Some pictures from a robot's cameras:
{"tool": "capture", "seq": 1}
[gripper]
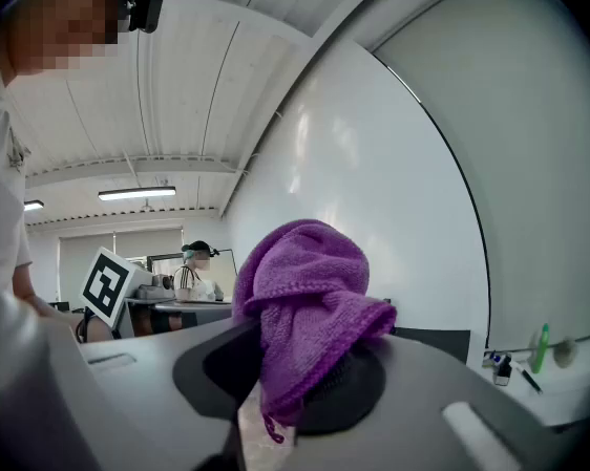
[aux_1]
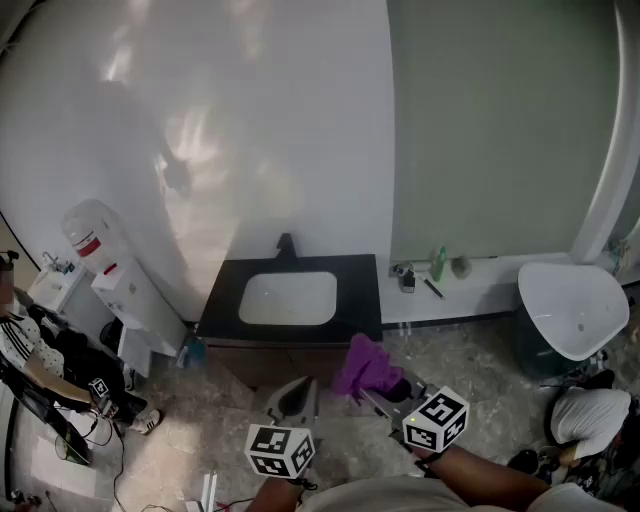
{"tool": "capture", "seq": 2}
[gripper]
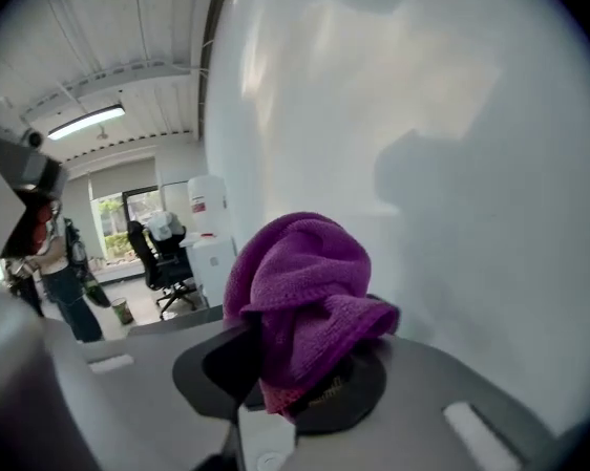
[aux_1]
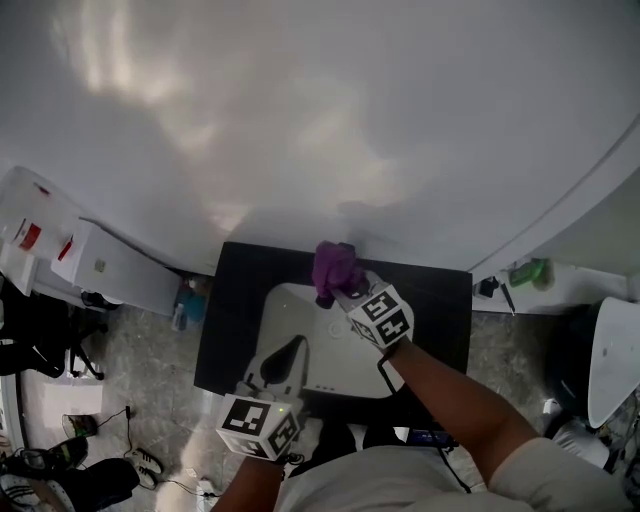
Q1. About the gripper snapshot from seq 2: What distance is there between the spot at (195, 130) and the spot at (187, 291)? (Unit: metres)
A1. 3.2

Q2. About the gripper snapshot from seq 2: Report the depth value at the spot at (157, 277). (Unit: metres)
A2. 1.6

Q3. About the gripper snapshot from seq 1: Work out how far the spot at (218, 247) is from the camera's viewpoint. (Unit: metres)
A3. 3.9

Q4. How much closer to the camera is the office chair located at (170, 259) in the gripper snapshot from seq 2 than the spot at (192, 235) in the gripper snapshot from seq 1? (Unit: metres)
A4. 1.9

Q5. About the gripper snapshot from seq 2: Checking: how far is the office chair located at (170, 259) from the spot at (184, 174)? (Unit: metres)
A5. 2.2

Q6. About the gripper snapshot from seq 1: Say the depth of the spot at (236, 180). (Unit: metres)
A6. 2.6

